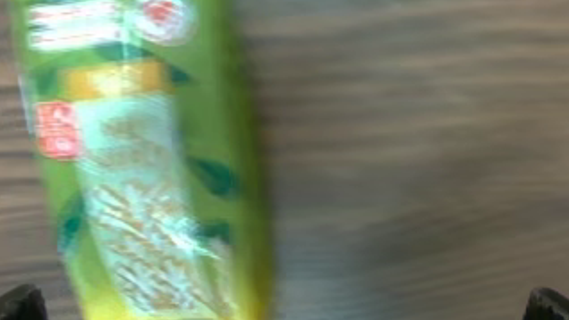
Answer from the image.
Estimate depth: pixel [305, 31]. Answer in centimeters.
18.9 centimeters
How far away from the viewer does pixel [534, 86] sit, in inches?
7.7 inches
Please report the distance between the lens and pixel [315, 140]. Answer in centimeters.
19.7 centimeters
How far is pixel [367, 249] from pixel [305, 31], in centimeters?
7.8 centimeters
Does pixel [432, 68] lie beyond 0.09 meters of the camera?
yep
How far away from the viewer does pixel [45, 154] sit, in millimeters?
154 millimeters
